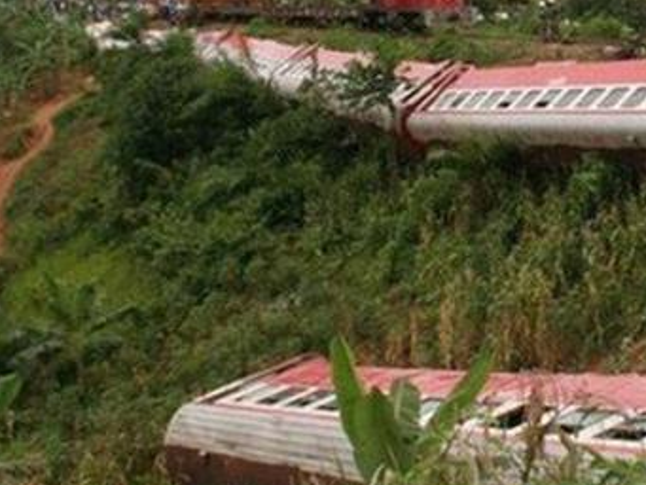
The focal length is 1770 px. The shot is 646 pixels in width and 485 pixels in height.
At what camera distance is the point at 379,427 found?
26.7ft

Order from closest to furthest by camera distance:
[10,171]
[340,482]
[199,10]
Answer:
[340,482], [10,171], [199,10]

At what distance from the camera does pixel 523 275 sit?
15797mm

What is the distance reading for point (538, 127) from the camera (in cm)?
1730

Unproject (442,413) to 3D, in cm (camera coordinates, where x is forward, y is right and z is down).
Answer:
(787, 53, 76)

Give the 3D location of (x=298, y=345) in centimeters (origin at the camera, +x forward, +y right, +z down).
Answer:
(1736, -23, 100)

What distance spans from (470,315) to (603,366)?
1.83m

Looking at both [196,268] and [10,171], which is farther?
[10,171]

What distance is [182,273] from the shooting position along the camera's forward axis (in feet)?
72.8

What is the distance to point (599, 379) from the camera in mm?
10801

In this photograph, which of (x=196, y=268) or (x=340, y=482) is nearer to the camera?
(x=340, y=482)

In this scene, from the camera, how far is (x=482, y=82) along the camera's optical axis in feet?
63.9

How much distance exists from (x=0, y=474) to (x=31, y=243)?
14.6 metres

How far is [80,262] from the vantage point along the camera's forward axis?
25853 millimetres

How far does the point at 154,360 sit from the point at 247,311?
1147 mm

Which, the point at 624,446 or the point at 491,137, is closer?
the point at 624,446

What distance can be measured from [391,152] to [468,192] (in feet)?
8.99

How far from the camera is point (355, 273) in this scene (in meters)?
19.1

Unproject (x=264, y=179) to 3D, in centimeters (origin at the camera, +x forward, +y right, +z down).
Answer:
(2334, -76, -83)

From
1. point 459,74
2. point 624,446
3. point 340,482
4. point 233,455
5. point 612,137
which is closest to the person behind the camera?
point 624,446

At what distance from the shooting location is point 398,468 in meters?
7.88

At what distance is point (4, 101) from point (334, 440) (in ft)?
92.9

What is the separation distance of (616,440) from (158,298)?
44.5 ft
